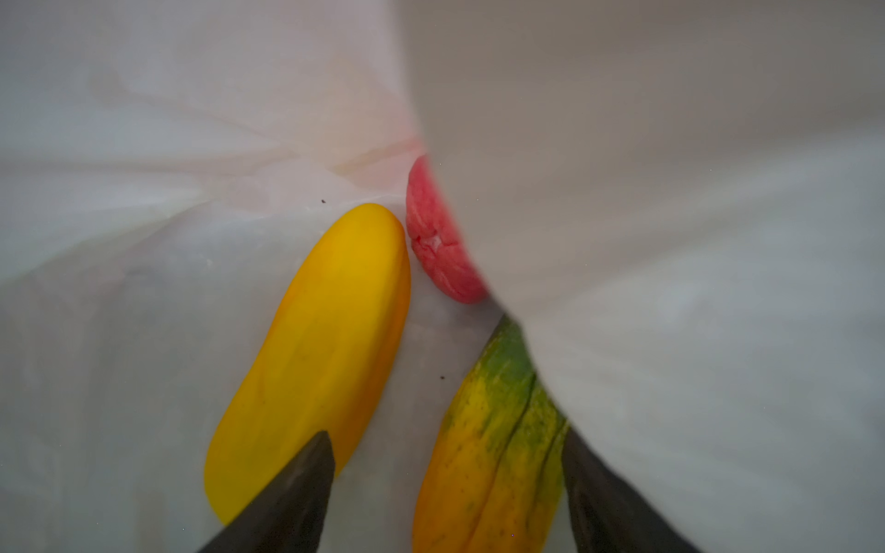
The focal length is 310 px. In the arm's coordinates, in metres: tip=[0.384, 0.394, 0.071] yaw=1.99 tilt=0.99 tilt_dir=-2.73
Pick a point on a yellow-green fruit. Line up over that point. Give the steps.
Yellow-green fruit: at (498, 455)
Going straight down, the gripper lands at: (444, 452)
Gap right in the image: about 0.020 m
Gap up in the image: about -0.001 m
Image right, in the arm's axes = (cos(yaw), sin(yaw)) = (cos(1.99), sin(1.99)) = (-0.407, 0.913)
Image up, in the arm's axes = (-sin(yaw), cos(yaw)) = (-0.913, -0.407)
Move = gap right * image right + gap up * image up = 0.020 * (-0.407, 0.913) + (-0.001) * (-0.913, -0.407) = (-0.007, 0.019) m
Target = tip + move = (0.384, 0.394) + (-0.007, 0.019) = (0.377, 0.413) m
Distance to move = sqrt((-0.007)^2 + 0.019^2) = 0.02025 m
Already lined up (within 0.02 m)? 0.02025 >= 0.02, so no
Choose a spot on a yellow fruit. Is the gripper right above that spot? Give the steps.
Yellow fruit: at (326, 344)
Going straight down, the gripper lands at: (444, 452)
Gap right in the image: about -0.046 m
Gap up in the image: about 0.034 m
Image right, in the arm's axes = (cos(yaw), sin(yaw)) = (cos(1.99), sin(1.99)) = (-0.407, 0.913)
Image up, in the arm's axes = (-sin(yaw), cos(yaw)) = (-0.913, -0.407)
Move = gap right * image right + gap up * image up = -0.046 * (-0.407, 0.913) + 0.034 * (-0.913, -0.407) = (-0.012, -0.056) m
Target = tip + move = (0.384, 0.394) + (-0.012, -0.056) = (0.372, 0.338) m
Distance to move = sqrt((-0.012)^2 + (-0.056)^2) = 0.057 m
Lined up (within 0.02 m)? 0.057 >= 0.02, so no
